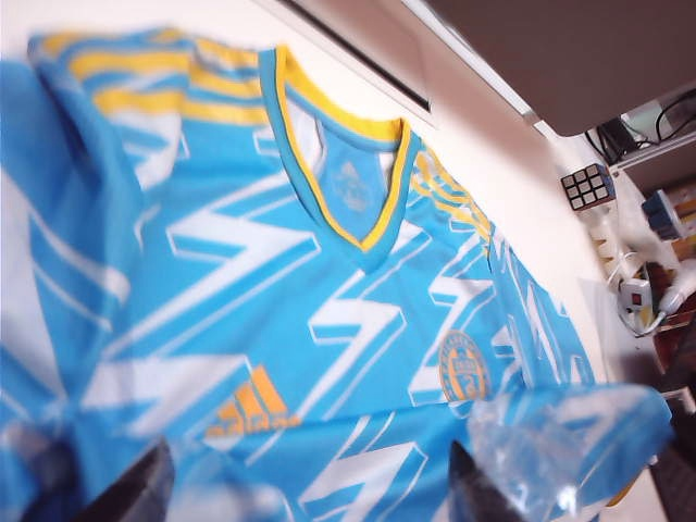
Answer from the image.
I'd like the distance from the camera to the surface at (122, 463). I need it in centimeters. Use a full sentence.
The surface at (122, 463) sits 17.2 cm from the camera.

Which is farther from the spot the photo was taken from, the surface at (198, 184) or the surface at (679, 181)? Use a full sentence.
Between the surface at (198, 184) and the surface at (679, 181), the more distant from the lens is the surface at (679, 181).

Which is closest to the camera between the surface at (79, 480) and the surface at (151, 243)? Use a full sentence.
Of the two, the surface at (79, 480) and the surface at (151, 243), the one nearest the camera is the surface at (79, 480).

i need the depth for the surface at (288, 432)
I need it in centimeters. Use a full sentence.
The z-distance from the camera to the surface at (288, 432) is 22.9 cm.

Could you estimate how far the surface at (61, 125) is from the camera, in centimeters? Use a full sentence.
The surface at (61, 125) sits 19.9 cm from the camera.

